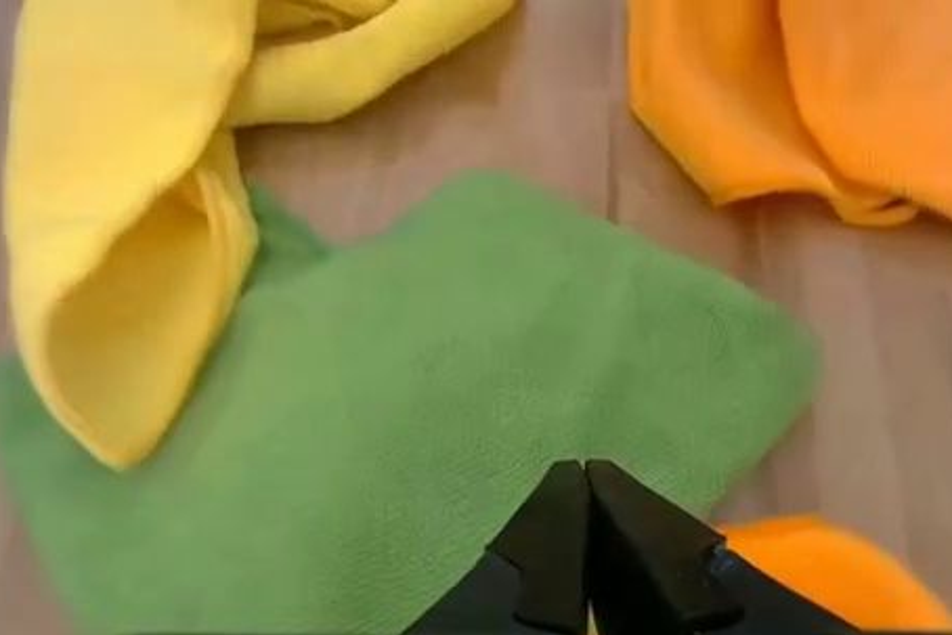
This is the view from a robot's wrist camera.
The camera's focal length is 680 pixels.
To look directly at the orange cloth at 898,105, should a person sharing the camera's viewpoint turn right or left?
Right
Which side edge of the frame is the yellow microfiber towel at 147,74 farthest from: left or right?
Right
